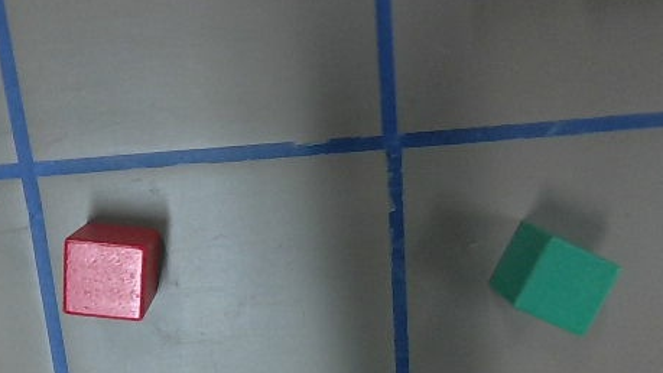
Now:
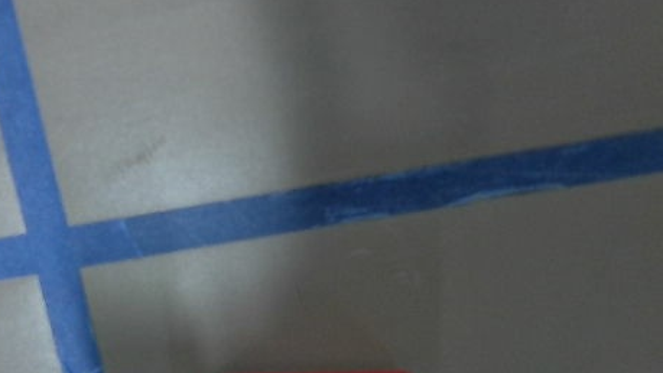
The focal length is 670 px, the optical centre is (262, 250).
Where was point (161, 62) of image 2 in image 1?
[99, 94]
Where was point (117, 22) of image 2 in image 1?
[85, 78]
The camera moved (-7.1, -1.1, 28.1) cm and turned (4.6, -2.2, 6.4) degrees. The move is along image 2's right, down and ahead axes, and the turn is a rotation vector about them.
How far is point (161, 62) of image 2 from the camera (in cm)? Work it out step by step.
Match in image 1: (99, 94)
Lens distortion: small
Without the rotation = (99, 94) rotated by (-4.6, 2.2, -6.4) degrees = (115, 168)
Parallax in y = 168 - 62 = 106 px
Pixels from centre = 168 - 250 = -82 px
Depth = (focal length * move down - pixels from centre * move ahead) / parallax = (670 * (-1.1) - (-82) * 28.1) / 106 = (-737 - (-2304.2)) / 106 = 1567.2 / 106 = 14.8 cm
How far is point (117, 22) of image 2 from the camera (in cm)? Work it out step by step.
Match in image 1: (85, 78)
Lens distortion: small
Without the rotation = (85, 78) rotated by (-4.6, 2.2, -6.4) degrees = (100, 154)
Parallax in y = 154 - 22 = 132 px
Pixels from centre = 154 - 250 = -96 px
Depth = (focal length * move down - pixels from centre * move ahead) / parallax = (670 * (-1.1) - (-96) * 28.1) / 132 = (-737 - (-2697.6)) / 132 = 1960.6 / 132 = 14.9 cm
